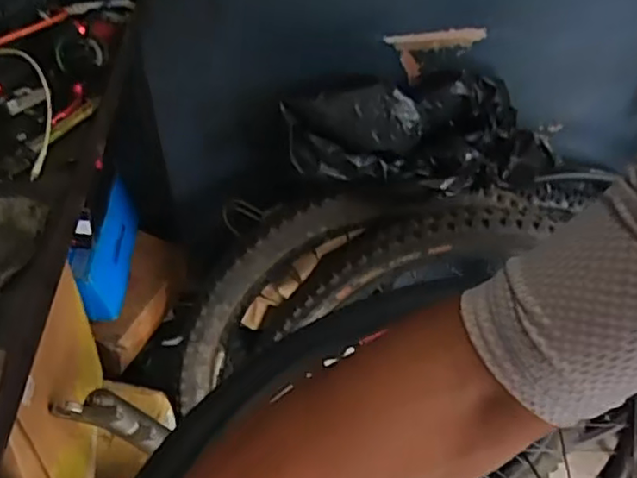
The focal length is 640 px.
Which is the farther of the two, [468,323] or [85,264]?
[85,264]

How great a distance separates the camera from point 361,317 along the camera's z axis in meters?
0.52

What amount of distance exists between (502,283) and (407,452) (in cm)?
9.0

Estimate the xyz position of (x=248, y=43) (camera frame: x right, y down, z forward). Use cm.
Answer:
(-10.4, -27.7, 92.9)

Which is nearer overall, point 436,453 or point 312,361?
point 436,453

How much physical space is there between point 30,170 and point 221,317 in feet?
1.28

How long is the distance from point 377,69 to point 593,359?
2.570ft

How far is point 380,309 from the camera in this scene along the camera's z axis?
52.7 cm

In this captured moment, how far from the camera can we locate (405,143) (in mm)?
852

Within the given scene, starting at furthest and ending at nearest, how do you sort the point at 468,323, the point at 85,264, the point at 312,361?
the point at 85,264
the point at 312,361
the point at 468,323

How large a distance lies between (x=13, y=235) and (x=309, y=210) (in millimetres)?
441

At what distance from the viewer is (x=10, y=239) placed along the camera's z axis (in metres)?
0.52

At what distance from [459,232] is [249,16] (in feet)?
1.35

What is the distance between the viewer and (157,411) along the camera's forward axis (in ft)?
2.85

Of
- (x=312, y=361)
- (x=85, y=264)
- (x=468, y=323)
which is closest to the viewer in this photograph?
(x=468, y=323)

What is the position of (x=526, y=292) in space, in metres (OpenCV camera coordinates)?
(0.086, 0.023, 0.276)

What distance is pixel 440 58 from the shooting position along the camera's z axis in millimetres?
926

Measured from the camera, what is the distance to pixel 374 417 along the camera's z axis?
0.970 ft

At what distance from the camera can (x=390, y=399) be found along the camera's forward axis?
295mm

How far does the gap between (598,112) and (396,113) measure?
354mm

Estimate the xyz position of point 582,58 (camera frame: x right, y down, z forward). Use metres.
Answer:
(0.362, -0.248, 0.931)

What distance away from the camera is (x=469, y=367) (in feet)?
0.95
